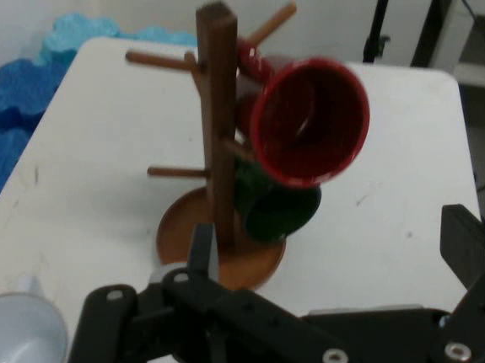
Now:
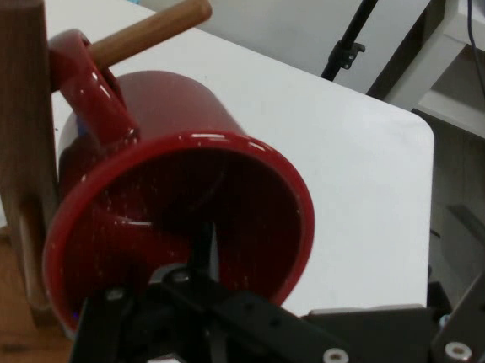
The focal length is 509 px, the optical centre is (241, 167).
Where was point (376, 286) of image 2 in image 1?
[438, 191]
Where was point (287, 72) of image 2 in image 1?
hidden
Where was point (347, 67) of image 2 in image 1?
[380, 55]
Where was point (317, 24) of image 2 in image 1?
[347, 33]
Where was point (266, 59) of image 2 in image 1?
hidden
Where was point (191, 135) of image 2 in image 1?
[302, 65]
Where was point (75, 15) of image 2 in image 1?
hidden
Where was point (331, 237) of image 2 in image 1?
[396, 166]
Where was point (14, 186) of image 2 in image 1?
[218, 123]
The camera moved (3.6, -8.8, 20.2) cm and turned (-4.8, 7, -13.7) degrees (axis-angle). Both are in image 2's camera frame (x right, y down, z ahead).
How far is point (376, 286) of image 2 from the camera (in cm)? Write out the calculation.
Match in image 1: (438, 191)
Lens distortion: small
Corrected for the turn = (438, 191) rotated by (4.8, -7, 13.7) degrees = (364, 185)
Parallax in y = 185 - 286 = -101 px
Pixels from centre = 185 - 167 = 18 px
Depth = (focal length * move down - pixels from centre * move ahead) / parallax = (509 * (-8.8) - 18 * 20.2) / (-101) = (-4479.2 - 363.6) / (-101) = -4842.8 / (-101) = 47.9 cm
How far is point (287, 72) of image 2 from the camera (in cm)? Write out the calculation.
Match in image 1: hidden, so can't triangulate
Depth by eye: about 60.6 cm
